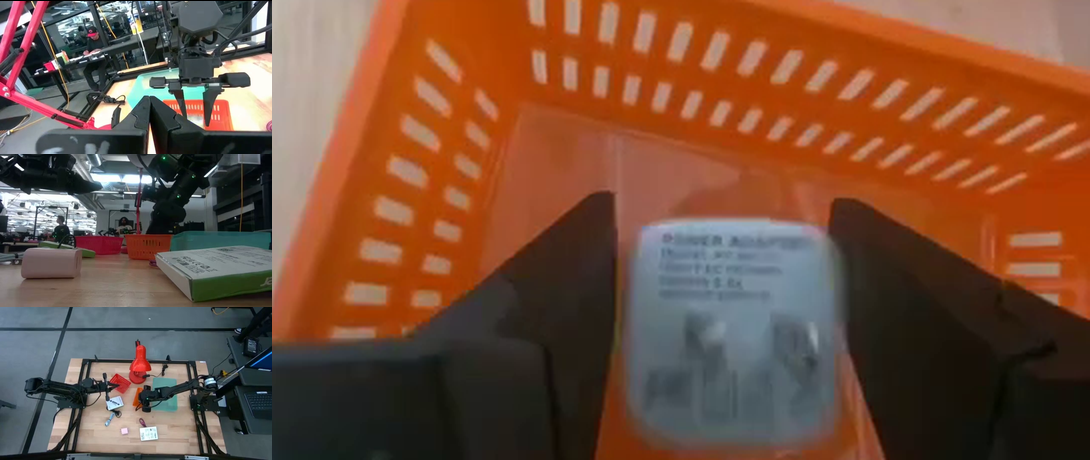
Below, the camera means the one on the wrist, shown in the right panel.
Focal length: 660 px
Query: check: width of the white power adapter near <731, 322> < 2 centimetres? True or false?
Result: false
Query: Compare the depth of the orange basket near <434, 158> and the white power adapter near <731, 322>. Which is farther?
Result: the orange basket
Query: Estimate the real-world distance between the orange basket near <434, 158> and the white power adapter near <731, 322>. (Unit: centimeters) A rough figure will do. Spell it out.
Result: six centimetres
